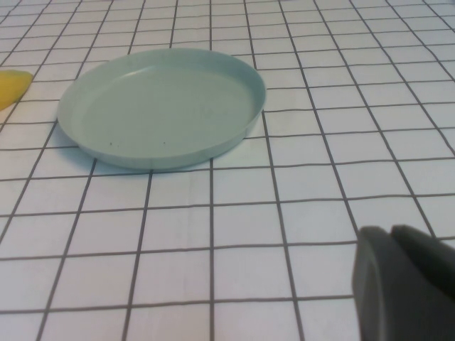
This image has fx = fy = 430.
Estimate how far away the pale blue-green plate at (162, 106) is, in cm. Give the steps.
Real span ≈ 19.2 cm
Edge pixels: (59, 124), (266, 94)
Span in pixels = √((266 - 59)² + (124 - 94)²) = 209 px
Distance from the camera = focal length · real span / span in pixels = 430 · 19.2 / 209 = 39.5 cm
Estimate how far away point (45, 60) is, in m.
0.511
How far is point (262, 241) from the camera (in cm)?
30.1
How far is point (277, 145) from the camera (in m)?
0.381
